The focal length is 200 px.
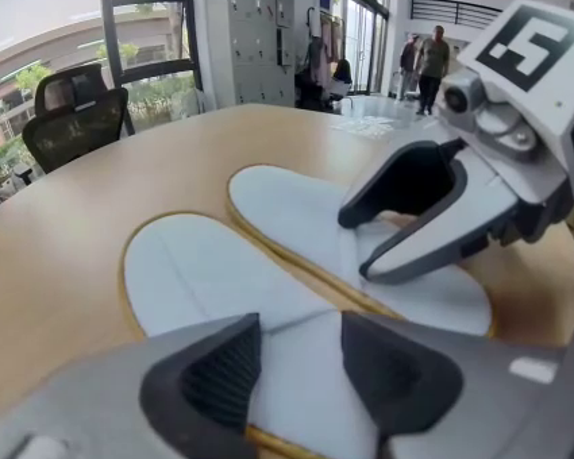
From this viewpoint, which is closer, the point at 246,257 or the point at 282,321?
the point at 282,321

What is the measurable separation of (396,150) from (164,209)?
0.238 metres

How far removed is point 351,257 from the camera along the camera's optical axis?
149mm

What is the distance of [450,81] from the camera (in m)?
0.075

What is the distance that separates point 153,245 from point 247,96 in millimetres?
2160

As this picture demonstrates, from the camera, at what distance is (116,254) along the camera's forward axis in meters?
0.156

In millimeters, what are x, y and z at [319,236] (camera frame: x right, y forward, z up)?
(27, 165, -6)

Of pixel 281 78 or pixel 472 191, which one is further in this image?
pixel 281 78

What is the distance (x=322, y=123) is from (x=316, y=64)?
8.974 ft

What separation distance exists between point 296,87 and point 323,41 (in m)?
0.772

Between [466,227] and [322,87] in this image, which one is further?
[322,87]

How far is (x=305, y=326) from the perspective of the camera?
0.355ft

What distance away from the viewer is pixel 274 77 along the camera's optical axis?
186.9 cm

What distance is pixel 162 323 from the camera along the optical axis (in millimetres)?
105

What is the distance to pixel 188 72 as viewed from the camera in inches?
71.30

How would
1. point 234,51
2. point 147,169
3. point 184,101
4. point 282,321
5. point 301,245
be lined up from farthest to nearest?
point 184,101
point 234,51
point 147,169
point 301,245
point 282,321

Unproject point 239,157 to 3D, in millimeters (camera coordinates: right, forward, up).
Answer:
(-77, 310, 116)

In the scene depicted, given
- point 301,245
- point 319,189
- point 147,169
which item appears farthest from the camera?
point 147,169

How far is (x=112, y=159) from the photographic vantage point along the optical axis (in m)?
0.349

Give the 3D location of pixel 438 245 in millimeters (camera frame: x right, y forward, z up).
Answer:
(74, 86, -9)

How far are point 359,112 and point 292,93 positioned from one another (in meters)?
1.331

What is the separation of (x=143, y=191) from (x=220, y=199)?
12.6 cm

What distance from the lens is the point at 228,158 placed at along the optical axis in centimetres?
30.8
